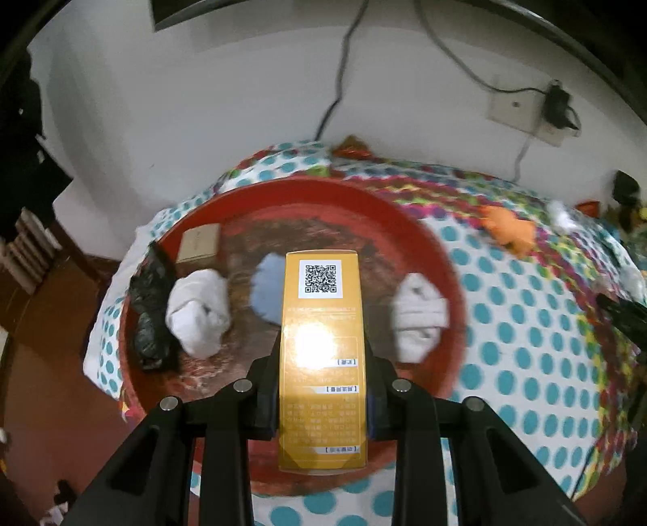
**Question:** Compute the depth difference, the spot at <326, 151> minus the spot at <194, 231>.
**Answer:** 137 mm

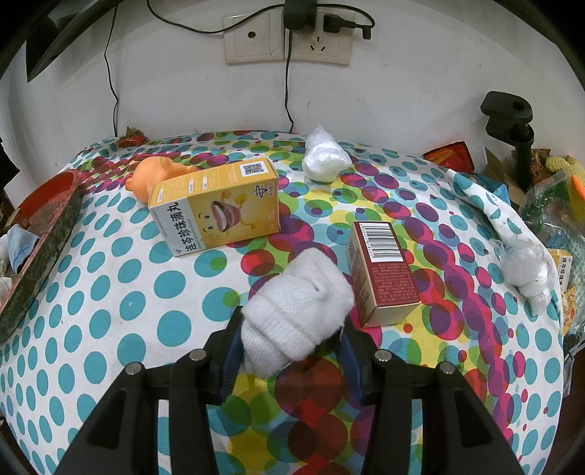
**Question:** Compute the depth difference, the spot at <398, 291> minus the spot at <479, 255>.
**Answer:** -51 mm

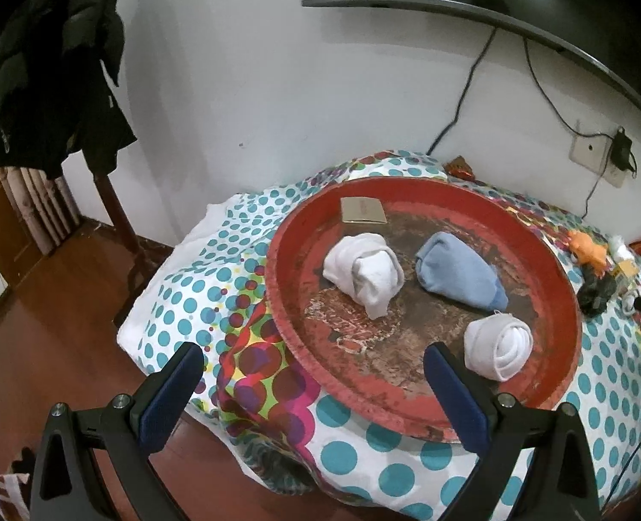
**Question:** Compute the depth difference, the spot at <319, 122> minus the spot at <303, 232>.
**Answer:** 210 mm

